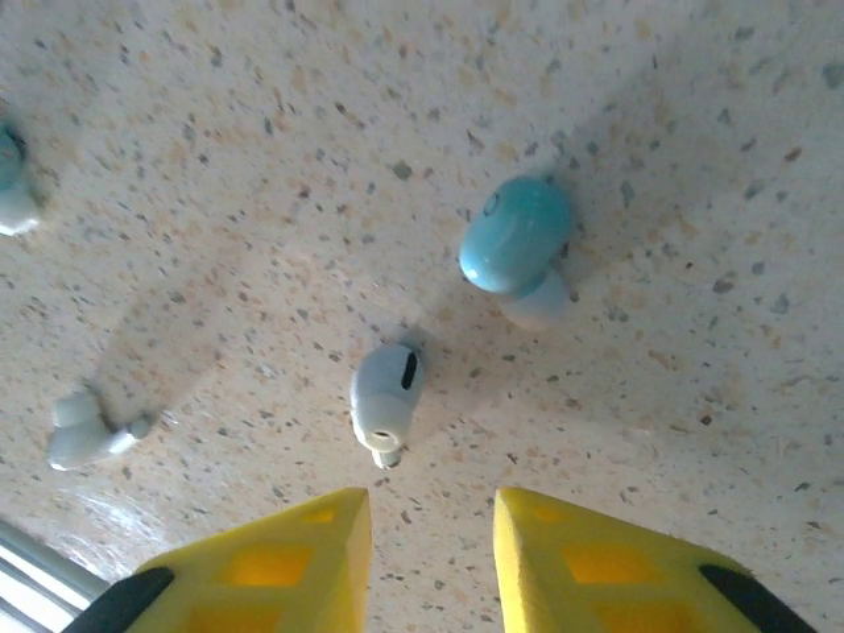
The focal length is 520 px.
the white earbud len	2 centimetres
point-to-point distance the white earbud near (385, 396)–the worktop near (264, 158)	6 centimetres
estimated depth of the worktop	11 centimetres
